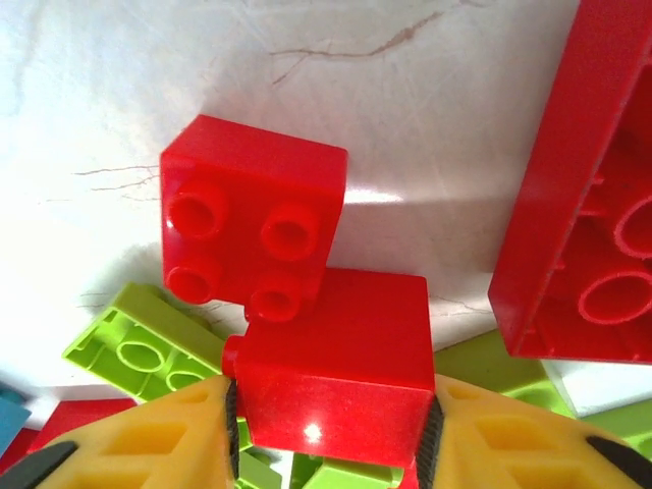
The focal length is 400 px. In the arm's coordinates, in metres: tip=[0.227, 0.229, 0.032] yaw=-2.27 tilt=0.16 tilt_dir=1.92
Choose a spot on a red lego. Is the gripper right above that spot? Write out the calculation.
Red lego: at (336, 351)
Spot straight below the gripper: (327, 396)
Offset right in the picture ≈ 0.002 m
Offset up in the picture ≈ 0.018 m
Picture right, in the arm's axes = (cos(yaw), sin(yaw)) = (cos(-2.27), sin(-2.27)) = (-0.644, -0.765)
Picture up, in the arm's axes = (-sin(yaw), cos(yaw)) = (0.765, -0.644)
Move = offset right × picture right + offset up × picture up = 0.002 × (-0.644, -0.765) + 0.018 × (0.765, -0.644) = (0.012, -0.013) m
Target = tip + move = (0.227, 0.229) + (0.012, -0.013) = (0.239, 0.216) m
Distance to move = √(0.012² + (-0.013)²) = 0.018 m
Lined up (within 0.02 m)? 0.018 < 0.02, so yes
